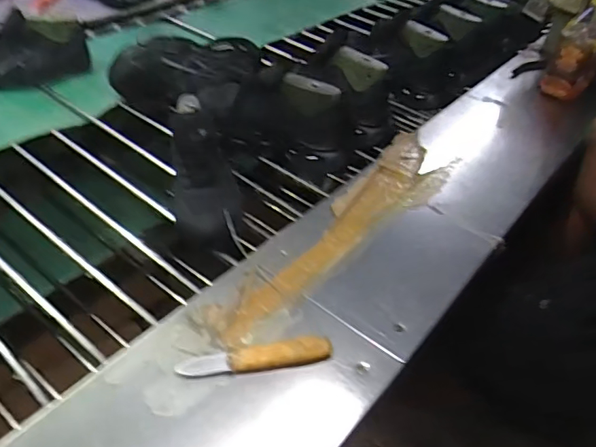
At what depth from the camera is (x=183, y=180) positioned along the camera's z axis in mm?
726

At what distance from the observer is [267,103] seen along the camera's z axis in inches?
32.41

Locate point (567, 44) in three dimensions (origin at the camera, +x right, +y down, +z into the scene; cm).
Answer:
(51.1, -33.9, 96.5)

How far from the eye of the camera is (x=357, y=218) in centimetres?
71.9

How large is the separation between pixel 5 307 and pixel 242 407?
68.0cm

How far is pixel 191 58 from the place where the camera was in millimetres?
960

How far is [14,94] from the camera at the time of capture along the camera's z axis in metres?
0.948

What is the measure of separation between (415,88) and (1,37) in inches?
32.36

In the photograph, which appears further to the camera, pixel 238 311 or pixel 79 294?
pixel 79 294

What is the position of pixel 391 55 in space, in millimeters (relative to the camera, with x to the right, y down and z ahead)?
(191, -342, 1034)

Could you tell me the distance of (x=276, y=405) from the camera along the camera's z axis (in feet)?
1.671

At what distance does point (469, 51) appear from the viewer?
115.6 centimetres

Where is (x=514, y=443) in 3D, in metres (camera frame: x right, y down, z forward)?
(0.438, 0.445, 1.028)

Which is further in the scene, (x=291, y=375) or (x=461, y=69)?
(x=461, y=69)

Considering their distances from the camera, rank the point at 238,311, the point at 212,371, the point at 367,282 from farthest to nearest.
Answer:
the point at 367,282, the point at 238,311, the point at 212,371

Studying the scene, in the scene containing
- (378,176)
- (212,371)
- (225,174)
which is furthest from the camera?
(378,176)

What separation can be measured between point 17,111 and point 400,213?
704 mm

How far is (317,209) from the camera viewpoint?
72.8cm

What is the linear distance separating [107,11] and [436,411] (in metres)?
1.225

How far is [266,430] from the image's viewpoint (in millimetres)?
489

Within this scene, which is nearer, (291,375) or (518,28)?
(291,375)

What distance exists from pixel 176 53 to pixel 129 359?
0.626 meters

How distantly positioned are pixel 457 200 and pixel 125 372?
1.651ft
